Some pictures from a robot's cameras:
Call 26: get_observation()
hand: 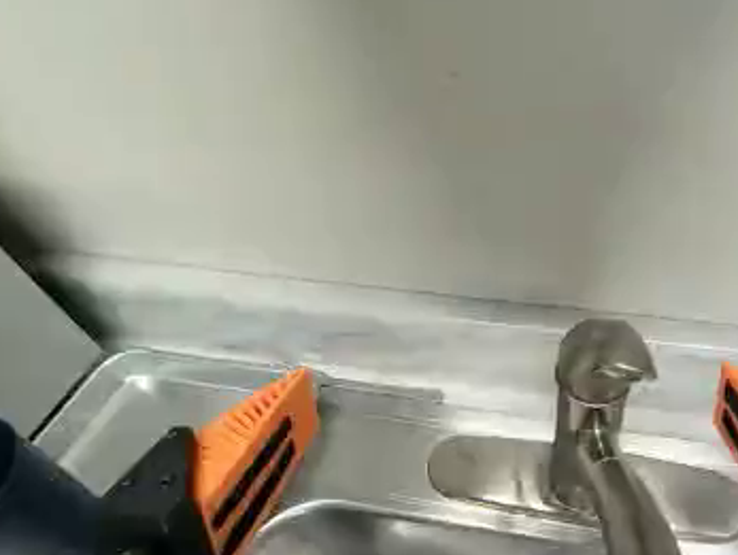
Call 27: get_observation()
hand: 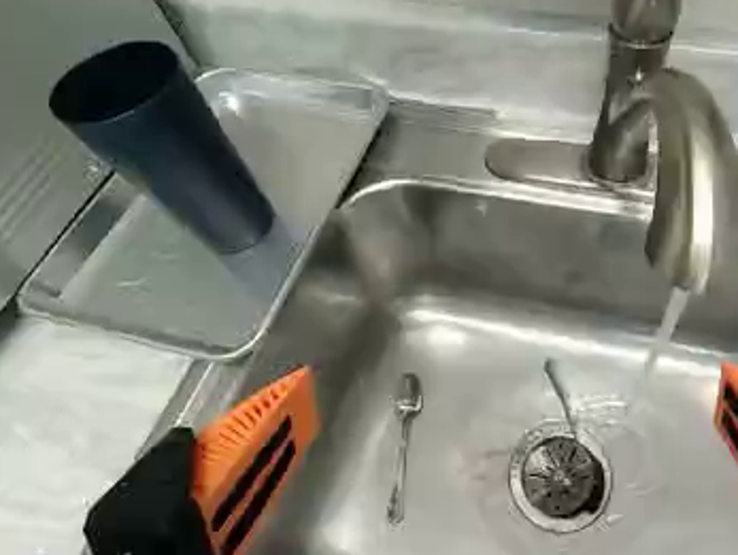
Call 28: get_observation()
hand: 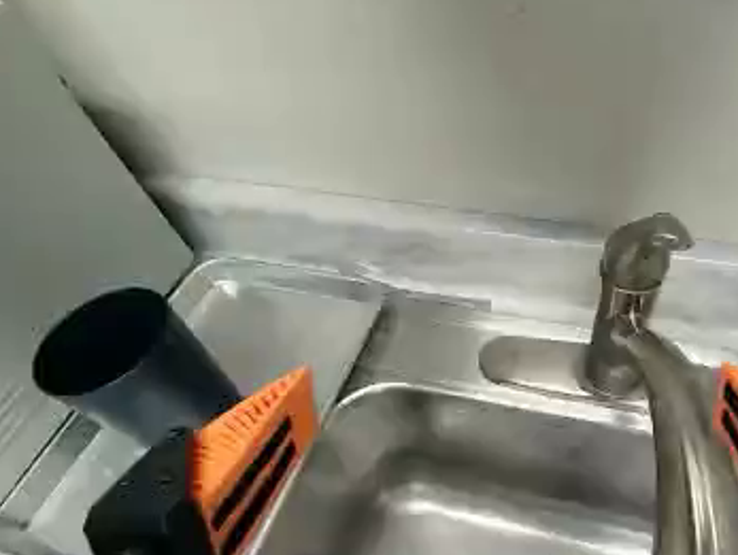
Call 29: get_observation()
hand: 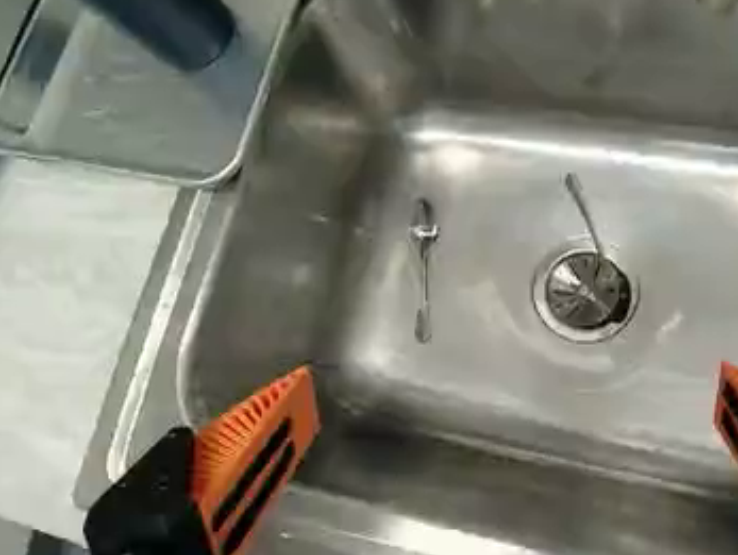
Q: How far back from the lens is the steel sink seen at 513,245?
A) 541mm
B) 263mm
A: A
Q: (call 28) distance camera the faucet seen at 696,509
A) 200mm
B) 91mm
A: A
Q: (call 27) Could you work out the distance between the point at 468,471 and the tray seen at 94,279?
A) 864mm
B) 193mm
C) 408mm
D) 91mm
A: C
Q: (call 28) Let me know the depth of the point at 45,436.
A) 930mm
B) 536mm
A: B
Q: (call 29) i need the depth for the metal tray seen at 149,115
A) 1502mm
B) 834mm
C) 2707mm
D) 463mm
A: D
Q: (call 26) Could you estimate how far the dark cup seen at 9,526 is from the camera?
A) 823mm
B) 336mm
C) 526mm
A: B
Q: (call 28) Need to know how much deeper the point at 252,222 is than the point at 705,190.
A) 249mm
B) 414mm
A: A
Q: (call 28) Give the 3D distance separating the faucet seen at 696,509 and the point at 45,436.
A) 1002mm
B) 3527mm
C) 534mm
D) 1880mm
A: C
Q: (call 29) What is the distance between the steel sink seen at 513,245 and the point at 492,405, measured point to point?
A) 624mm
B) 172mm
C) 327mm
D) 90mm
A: B
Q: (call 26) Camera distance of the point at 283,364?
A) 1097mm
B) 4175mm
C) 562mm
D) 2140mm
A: C
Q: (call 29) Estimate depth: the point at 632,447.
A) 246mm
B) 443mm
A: B
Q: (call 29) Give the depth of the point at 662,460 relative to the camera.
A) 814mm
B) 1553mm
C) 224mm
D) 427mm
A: D
